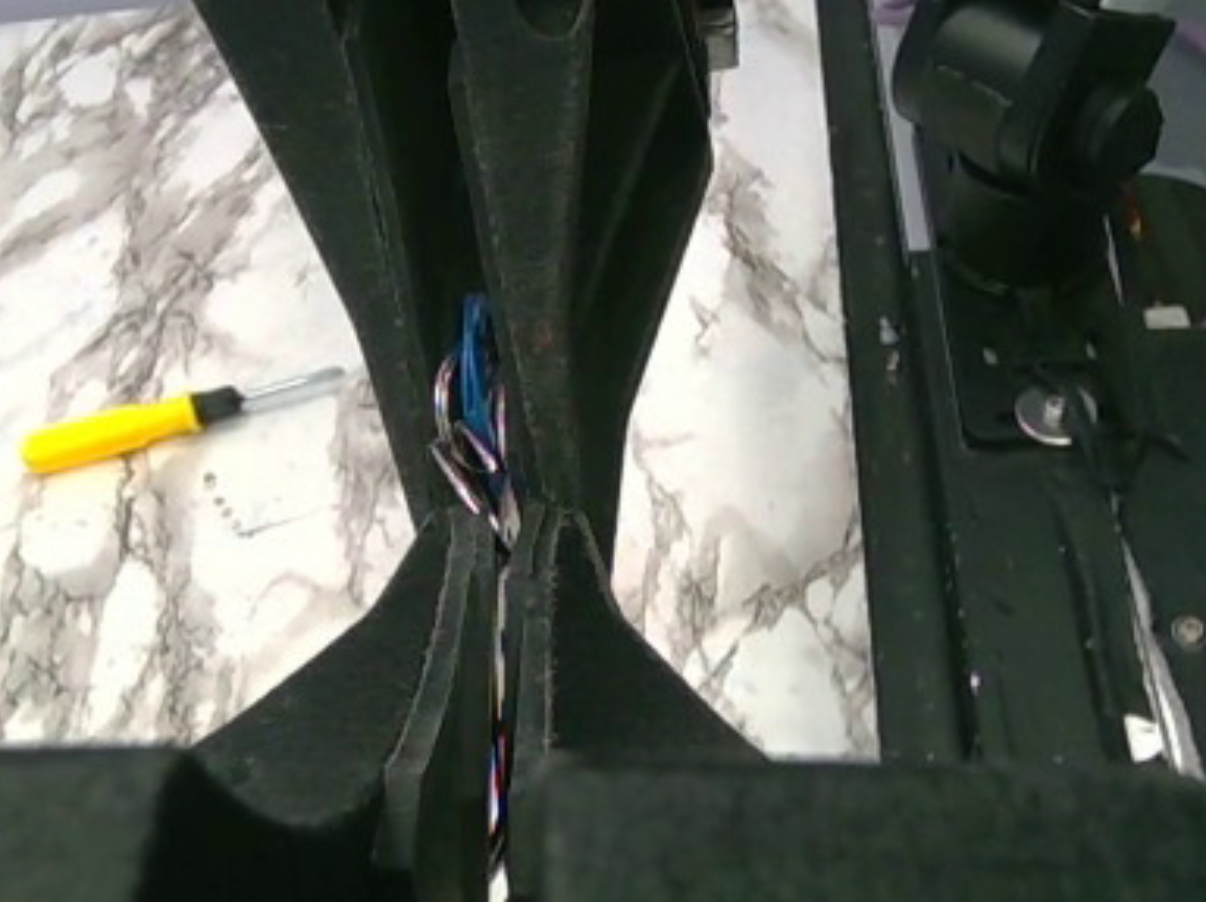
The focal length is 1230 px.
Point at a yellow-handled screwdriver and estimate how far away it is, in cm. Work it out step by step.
Pixel: (114, 433)
Endpoints: (23, 457), (344, 372)
Span in pixels = √((344 − 23)² + (457 − 372)²) = 332 px
Physical span ≈ 14.5 cm
Distance = focal length × physical span ÷ span in pixels = 1230 × 14.5 ÷ 332 = 53.7 cm
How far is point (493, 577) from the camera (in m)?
0.12
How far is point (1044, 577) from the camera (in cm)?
44.3
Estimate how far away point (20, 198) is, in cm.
67.8
